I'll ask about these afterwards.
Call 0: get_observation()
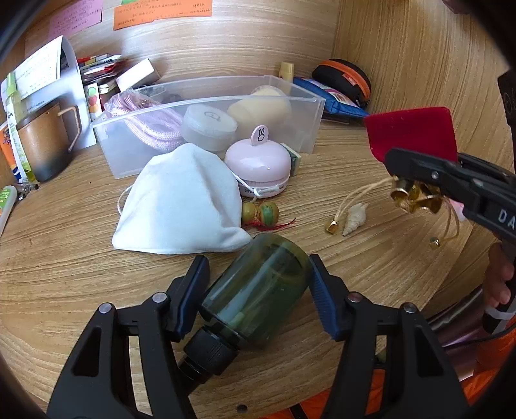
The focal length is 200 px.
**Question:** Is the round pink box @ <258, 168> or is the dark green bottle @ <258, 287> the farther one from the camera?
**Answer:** the round pink box

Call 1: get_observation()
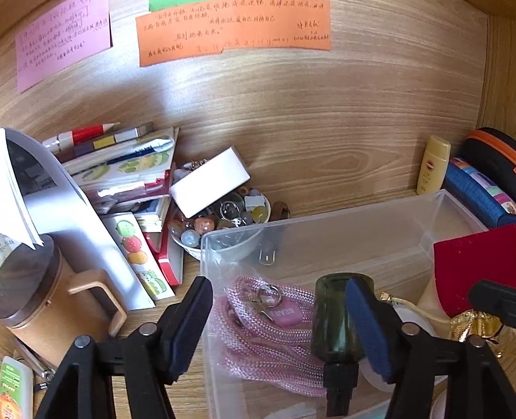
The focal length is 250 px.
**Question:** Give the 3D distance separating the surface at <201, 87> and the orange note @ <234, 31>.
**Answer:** approx. 70 millimetres

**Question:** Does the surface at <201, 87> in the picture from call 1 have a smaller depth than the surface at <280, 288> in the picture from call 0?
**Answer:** no

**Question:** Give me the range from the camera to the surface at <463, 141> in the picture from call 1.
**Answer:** approx. 317 millimetres

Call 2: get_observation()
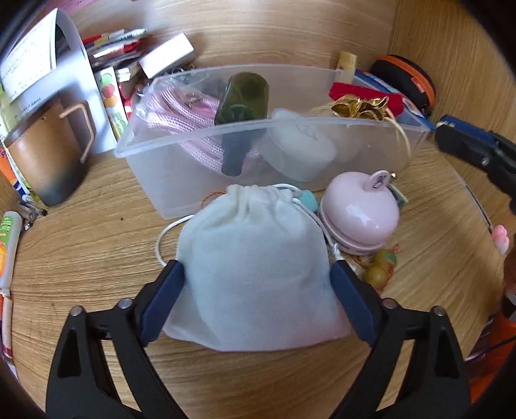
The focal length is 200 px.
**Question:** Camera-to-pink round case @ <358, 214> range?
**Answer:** approx. 114 millimetres

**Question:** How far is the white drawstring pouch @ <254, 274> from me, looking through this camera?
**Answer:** approx. 89 millimetres

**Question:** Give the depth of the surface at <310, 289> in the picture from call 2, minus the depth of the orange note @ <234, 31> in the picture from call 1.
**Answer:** -109 millimetres

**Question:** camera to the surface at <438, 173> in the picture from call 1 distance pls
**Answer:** approx. 287 millimetres

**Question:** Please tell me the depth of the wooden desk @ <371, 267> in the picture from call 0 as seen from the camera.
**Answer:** approx. 135 millimetres

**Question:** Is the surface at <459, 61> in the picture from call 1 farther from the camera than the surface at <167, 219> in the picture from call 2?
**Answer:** yes

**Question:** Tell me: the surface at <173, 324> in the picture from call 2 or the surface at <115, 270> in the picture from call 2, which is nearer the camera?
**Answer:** the surface at <173, 324> in the picture from call 2

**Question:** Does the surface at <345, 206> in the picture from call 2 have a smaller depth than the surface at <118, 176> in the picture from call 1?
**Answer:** yes

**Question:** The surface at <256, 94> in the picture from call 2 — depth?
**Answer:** approx. 141 millimetres

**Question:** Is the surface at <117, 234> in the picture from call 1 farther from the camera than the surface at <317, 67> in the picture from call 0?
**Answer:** no

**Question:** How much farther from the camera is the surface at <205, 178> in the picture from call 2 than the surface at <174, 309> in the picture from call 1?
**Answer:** 34 millimetres

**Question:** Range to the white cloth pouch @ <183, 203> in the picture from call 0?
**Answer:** approx. 110 millimetres

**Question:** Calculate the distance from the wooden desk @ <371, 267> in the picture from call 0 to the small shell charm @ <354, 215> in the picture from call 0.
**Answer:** approx. 48 millimetres

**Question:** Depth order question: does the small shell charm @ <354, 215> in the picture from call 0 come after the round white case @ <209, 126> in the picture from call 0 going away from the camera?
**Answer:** no

